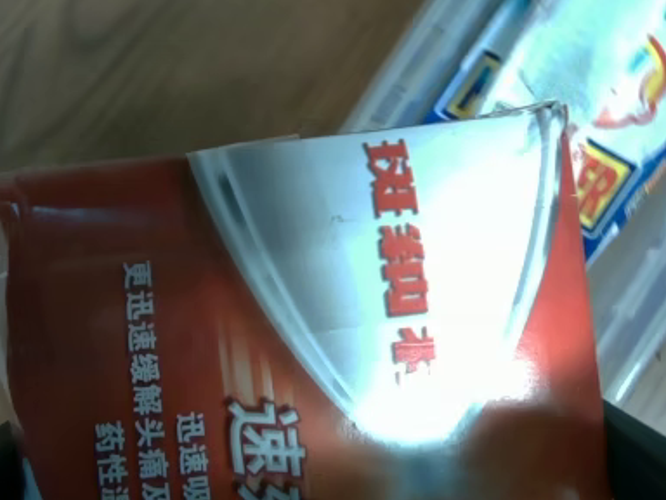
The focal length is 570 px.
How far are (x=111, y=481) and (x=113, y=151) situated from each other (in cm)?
30.4

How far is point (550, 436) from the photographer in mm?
77

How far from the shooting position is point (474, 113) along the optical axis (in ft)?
0.88

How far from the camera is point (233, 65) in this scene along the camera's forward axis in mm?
338

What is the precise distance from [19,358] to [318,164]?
0.150 feet

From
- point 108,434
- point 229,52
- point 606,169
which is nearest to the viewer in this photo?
point 108,434

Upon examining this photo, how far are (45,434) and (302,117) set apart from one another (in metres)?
0.28

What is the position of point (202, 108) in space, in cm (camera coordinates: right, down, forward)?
(-8.0, -8.6, 33.7)

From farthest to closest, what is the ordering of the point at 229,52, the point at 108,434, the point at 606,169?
the point at 229,52 → the point at 606,169 → the point at 108,434

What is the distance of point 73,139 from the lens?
346 mm

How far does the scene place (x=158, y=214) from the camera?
73mm

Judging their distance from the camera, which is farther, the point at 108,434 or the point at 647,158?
the point at 647,158

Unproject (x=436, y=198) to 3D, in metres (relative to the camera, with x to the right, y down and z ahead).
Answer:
(0.013, -0.007, 0.075)

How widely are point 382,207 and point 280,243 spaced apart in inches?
0.56

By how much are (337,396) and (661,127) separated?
0.851ft

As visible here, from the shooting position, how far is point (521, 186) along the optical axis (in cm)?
7.6

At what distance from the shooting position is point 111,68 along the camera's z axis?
0.35 m

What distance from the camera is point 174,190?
0.07 metres

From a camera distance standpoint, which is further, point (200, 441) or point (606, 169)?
point (606, 169)

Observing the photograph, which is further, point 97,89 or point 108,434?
point 97,89

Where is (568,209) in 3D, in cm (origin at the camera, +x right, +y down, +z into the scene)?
(3.1, -0.6, 7.7)

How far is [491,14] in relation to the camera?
27.8 cm
